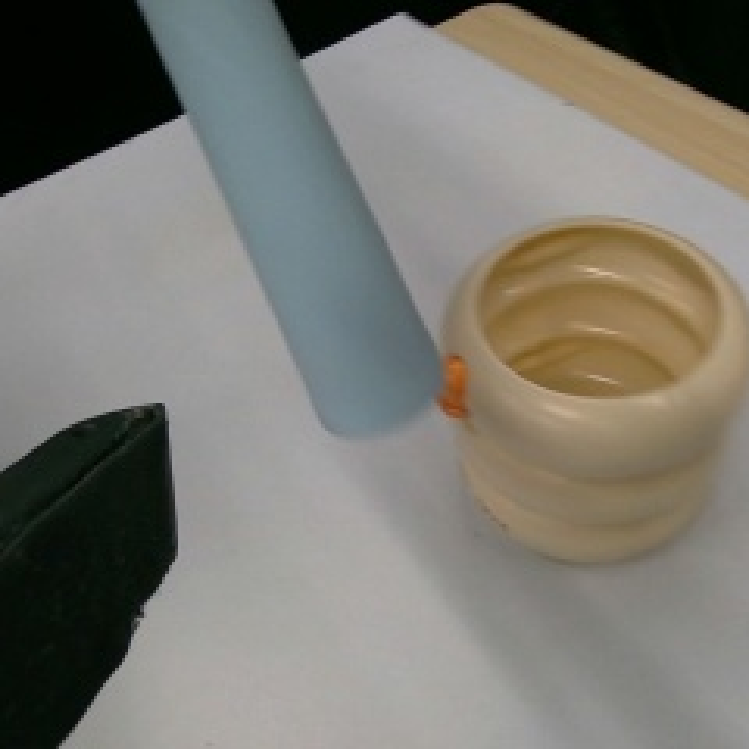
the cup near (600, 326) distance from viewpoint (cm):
26.0
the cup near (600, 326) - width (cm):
9.0
